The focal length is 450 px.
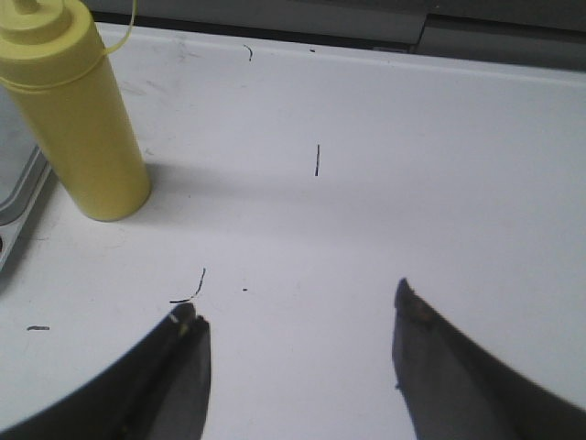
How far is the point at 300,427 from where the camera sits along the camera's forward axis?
0.30m

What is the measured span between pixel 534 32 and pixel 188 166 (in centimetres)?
39.3

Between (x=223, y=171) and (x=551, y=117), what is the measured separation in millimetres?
348

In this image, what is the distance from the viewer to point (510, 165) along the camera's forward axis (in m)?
0.44

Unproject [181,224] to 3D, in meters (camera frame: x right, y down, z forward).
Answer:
(-0.091, 0.012, 0.381)

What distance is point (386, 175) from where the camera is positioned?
1.392 feet

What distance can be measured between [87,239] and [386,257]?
24.5cm

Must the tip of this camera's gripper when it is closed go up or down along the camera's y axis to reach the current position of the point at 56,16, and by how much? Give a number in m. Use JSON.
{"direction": "up", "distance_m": 0.135}

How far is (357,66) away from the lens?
0.50 meters

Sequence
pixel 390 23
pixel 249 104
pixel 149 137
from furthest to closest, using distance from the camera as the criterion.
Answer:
pixel 390 23, pixel 249 104, pixel 149 137

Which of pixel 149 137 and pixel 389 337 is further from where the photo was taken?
pixel 149 137

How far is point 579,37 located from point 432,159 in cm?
22.3

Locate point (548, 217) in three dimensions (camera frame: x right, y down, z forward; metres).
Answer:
(0.232, 0.007, 0.409)

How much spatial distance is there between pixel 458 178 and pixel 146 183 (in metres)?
0.28

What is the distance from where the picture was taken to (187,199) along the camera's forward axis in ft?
1.29

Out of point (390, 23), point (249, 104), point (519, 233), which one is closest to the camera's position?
point (519, 233)

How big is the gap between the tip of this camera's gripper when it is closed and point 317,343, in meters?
0.23

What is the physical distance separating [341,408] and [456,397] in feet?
0.84

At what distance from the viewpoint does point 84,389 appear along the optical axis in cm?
7.5

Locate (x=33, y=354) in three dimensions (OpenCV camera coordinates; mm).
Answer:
(-178, 101, 316)

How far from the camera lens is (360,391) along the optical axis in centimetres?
31.8

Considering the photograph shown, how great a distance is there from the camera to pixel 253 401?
310 millimetres

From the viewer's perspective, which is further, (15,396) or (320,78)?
(320,78)

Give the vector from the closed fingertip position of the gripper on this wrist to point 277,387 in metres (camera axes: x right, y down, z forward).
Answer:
(-0.012, 0.092, 0.199)

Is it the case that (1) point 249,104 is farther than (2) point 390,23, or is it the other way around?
(2) point 390,23

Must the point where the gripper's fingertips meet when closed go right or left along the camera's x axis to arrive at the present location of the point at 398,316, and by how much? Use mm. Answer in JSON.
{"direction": "right", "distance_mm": 23}

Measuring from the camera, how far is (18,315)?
1.080ft
